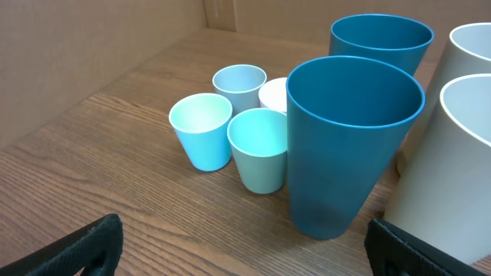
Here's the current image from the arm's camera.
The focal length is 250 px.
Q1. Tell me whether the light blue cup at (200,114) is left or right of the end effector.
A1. left

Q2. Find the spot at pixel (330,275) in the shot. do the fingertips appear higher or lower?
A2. Higher

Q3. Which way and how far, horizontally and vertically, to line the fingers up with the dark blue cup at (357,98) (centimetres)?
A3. right by 10, then up by 1

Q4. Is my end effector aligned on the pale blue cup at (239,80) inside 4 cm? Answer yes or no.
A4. Yes

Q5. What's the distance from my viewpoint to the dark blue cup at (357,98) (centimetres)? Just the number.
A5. 22

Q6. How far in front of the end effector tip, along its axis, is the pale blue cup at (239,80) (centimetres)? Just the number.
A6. 32

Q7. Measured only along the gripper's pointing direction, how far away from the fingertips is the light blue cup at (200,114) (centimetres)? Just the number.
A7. 25

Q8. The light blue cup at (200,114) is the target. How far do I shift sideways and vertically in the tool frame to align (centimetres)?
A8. left by 6, then down by 5

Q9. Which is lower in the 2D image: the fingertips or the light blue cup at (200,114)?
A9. The fingertips

